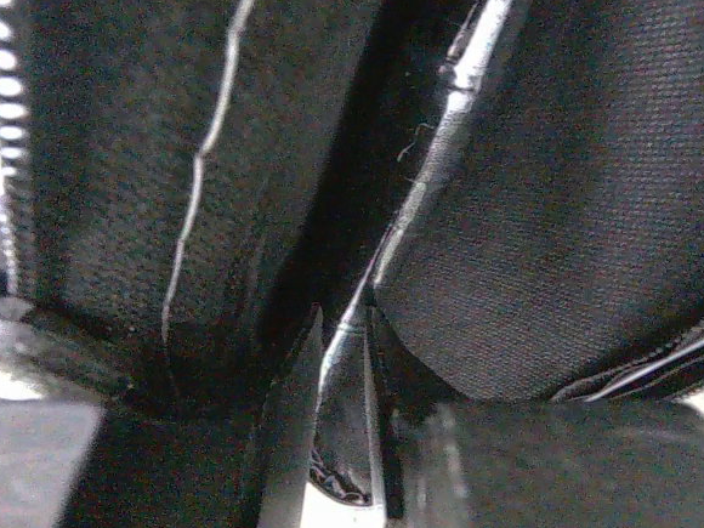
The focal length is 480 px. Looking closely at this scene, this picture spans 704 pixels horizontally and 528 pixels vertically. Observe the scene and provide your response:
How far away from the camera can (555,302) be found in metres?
0.135

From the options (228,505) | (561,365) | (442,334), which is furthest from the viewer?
(442,334)

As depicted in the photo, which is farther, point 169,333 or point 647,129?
point 647,129

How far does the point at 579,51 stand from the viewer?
0.122 metres

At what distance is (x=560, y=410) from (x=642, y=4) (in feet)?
0.375

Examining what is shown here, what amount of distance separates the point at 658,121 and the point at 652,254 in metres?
0.030

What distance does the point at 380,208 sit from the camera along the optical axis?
0.139 metres

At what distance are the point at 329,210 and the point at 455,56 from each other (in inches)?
2.21

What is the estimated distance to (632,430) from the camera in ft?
0.105

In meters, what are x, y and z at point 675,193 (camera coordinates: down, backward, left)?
(-0.016, -0.104, -0.073)

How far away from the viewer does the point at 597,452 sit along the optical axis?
0.031m

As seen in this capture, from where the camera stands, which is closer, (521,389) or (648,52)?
(648,52)

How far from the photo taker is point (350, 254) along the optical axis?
0.487 feet

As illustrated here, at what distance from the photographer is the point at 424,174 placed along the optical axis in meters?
0.129

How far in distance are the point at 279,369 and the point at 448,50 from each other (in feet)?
0.277

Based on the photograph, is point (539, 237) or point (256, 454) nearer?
point (256, 454)

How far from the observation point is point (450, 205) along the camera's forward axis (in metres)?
0.171

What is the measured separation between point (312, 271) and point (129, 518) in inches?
4.36

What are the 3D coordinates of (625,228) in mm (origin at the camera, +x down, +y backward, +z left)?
(-9, -115, -67)

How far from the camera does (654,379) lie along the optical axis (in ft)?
0.383

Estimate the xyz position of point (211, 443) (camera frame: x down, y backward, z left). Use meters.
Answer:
(0.023, -0.061, 0.018)

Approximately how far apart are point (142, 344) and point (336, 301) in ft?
0.251

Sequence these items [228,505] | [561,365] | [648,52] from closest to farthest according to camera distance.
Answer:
1. [228,505]
2. [648,52]
3. [561,365]
